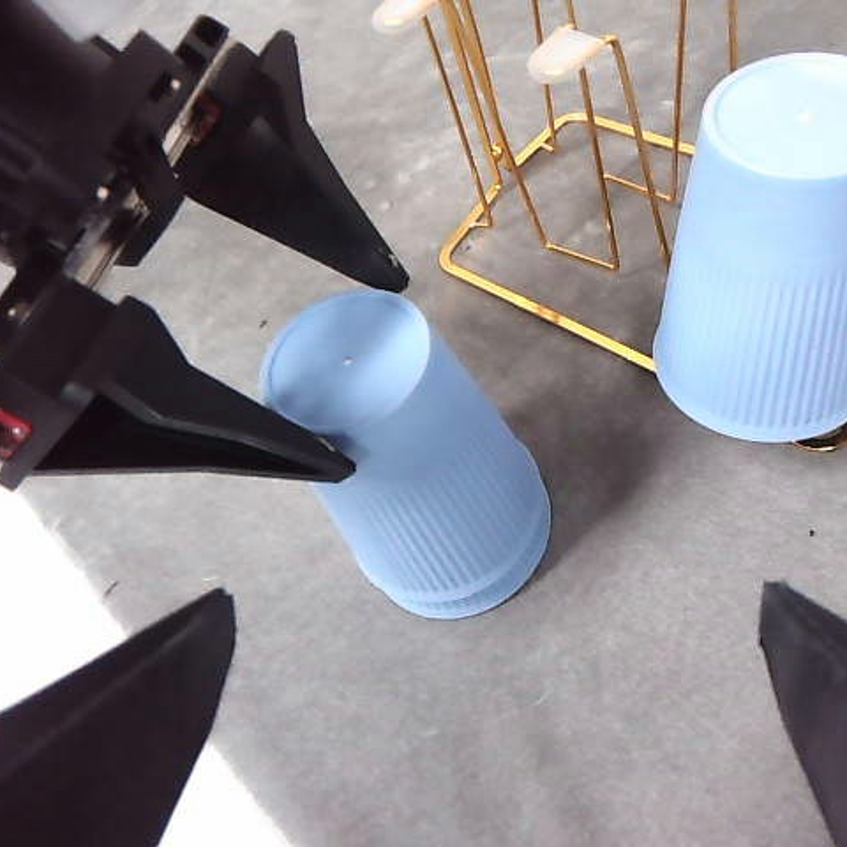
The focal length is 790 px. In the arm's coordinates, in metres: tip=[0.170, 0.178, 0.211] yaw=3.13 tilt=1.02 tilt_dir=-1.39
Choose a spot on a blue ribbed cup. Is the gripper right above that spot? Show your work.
Blue ribbed cup: pixel (442, 510)
Spot straight below the gripper: (662, 822)
Gap right in the image ≈ -0.053 m
Gap up in the image ≈ 0.083 m
Image right, in the arm's axes = (cos(yaw), sin(yaw)) = (cos(3.13), sin(3.13)) = (-1.000, 0.012)
Image up, in the arm's axes = (-sin(yaw), cos(yaw)) = (-0.012, -1.000)
Move = gap right * image right + gap up * image up = -0.053 * (-1.000, 0.012) + 0.083 * (-0.012, -1.000) = (0.052, -0.084) m
New position = tip + move = (0.170, 0.178) + (0.052, -0.084) = (0.222, 0.094) m
Distance to move = sqrt(0.052^2 + (-0.084)^2) = 0.099 m
Lined up (within 0.02 m)? 0.099 >= 0.02, so no
